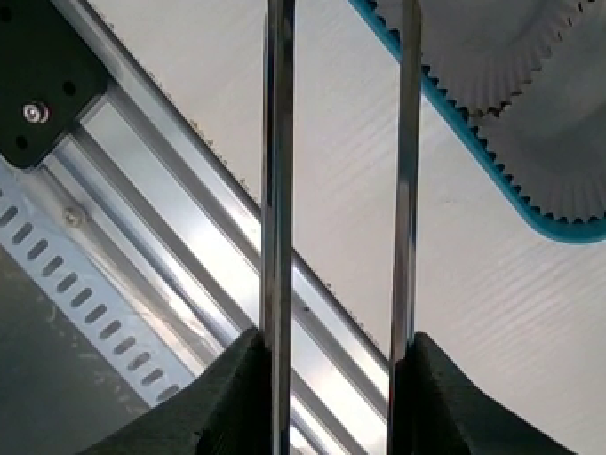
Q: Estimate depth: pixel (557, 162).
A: about 24.9 centimeters
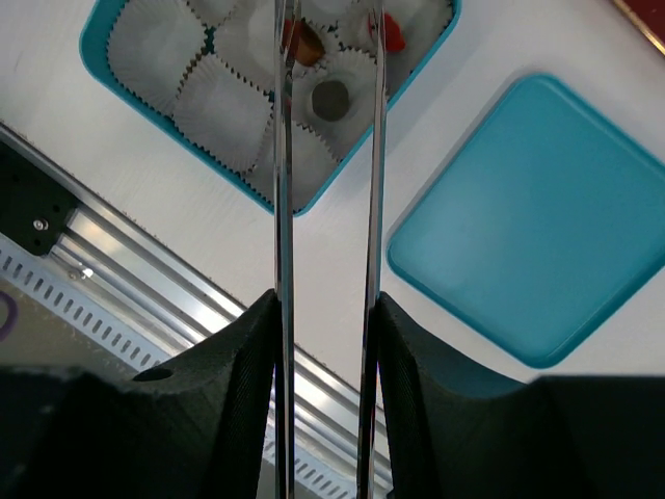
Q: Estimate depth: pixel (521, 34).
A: about 28.2 centimeters
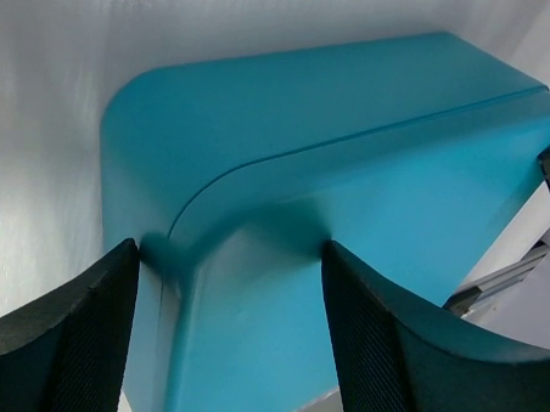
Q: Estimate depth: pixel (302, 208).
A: about 12.8 centimeters
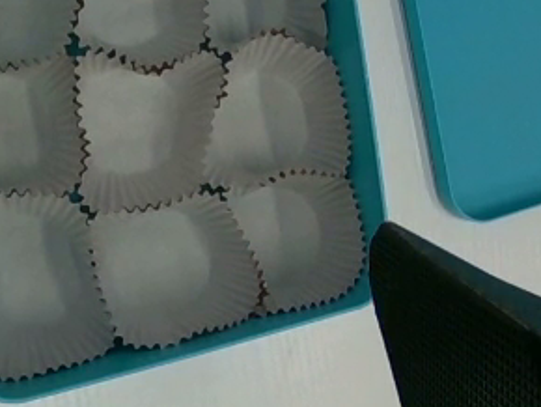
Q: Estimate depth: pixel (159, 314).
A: about 32.6 centimeters
